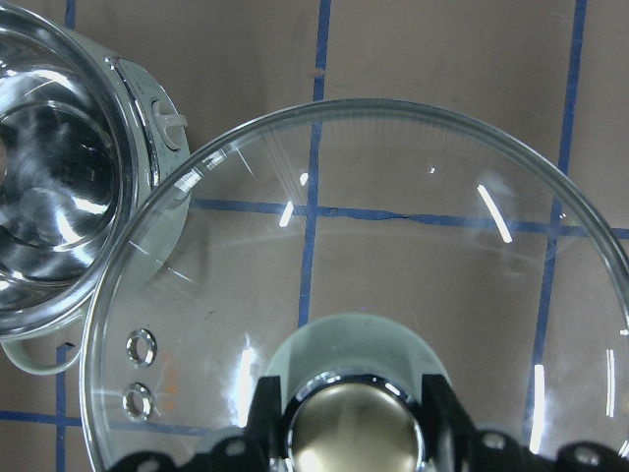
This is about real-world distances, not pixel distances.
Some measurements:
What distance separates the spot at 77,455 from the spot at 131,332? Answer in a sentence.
The spot at 77,455 and the spot at 131,332 are 13.6 in apart.

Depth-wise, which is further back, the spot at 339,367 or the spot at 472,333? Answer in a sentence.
When the spot at 339,367 and the spot at 472,333 are compared by camera distance, the farther is the spot at 472,333.

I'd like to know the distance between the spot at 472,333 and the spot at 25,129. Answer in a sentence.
The estimated distance from the spot at 25,129 to the spot at 472,333 is 17.8 in.

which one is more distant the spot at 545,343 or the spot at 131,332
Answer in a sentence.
Comparing the spot at 545,343 with the spot at 131,332, the object at greater depth is the spot at 545,343.

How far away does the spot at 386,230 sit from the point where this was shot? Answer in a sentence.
The scene depth at the spot at 386,230 is 17.4 in.

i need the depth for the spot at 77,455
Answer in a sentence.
Seen from the camera, the spot at 77,455 lies at a depth of 18.8 in.

